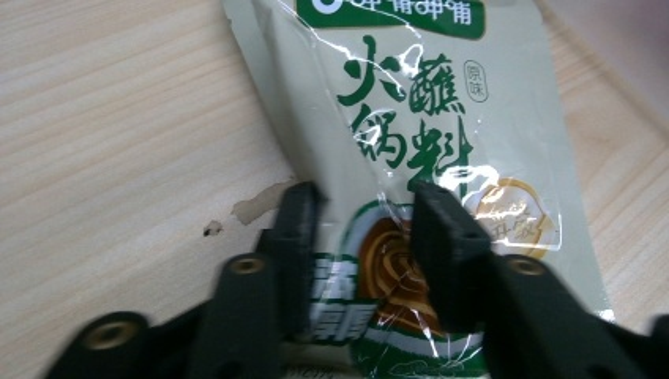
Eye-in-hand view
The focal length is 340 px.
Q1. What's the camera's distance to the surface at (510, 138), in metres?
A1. Approximately 0.109 metres.

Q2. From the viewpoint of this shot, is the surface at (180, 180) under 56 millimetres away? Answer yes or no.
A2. No.

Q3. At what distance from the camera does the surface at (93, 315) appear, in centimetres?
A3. Approximately 10.1 centimetres.

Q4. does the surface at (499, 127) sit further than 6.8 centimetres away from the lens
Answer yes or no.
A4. Yes.

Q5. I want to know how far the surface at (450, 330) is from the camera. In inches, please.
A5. Approximately 2.8 inches.

